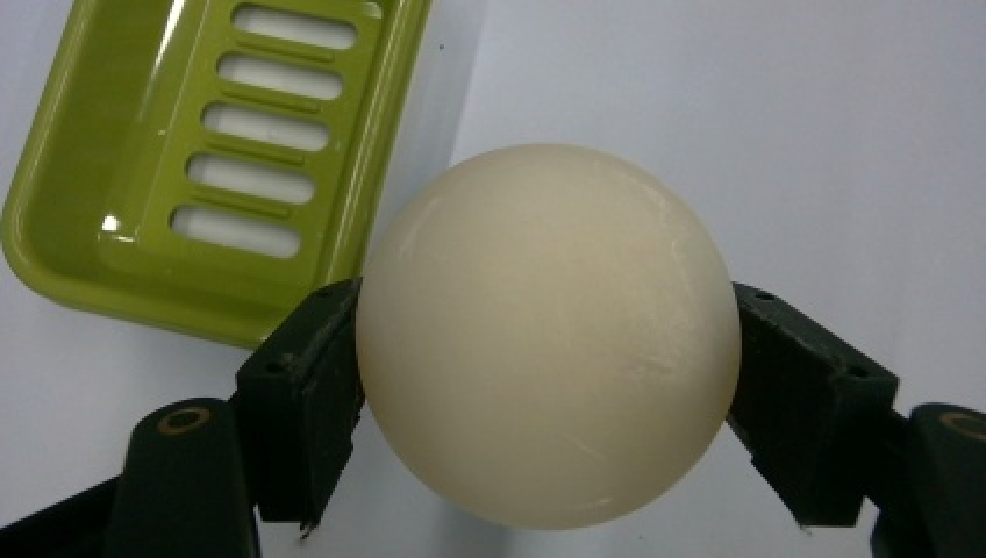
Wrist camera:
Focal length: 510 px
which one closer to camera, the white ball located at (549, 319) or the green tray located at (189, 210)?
The white ball.
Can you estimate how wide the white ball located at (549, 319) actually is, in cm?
~6.1 centimetres.
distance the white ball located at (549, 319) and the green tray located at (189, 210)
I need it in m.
~0.138 metres.
